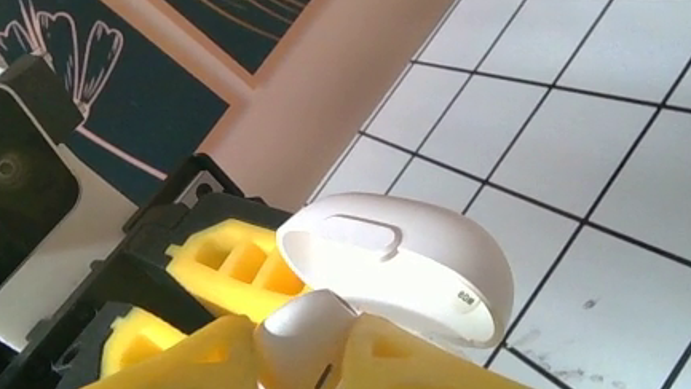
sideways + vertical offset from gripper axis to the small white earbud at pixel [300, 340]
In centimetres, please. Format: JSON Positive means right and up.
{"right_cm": 0.0, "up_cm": 0.5}
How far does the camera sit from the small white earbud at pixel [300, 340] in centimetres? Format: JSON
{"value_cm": 8.9}
